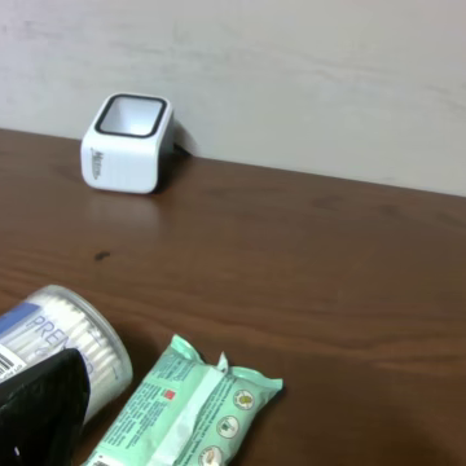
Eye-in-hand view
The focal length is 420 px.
<question>How far forward until the jaws are level with the pale green wipes packet located at x=197, y=401 in cm?</question>
<answer>10.4 cm.</answer>
<question>Estimate the left/right move needed to align the gripper with the pale green wipes packet located at x=197, y=401. I need it in cm.</question>
<answer>Left 5.5 cm.</answer>
<question>up/down in my cam frame to face the pale green wipes packet located at x=197, y=401</question>
<answer>Down.</answer>
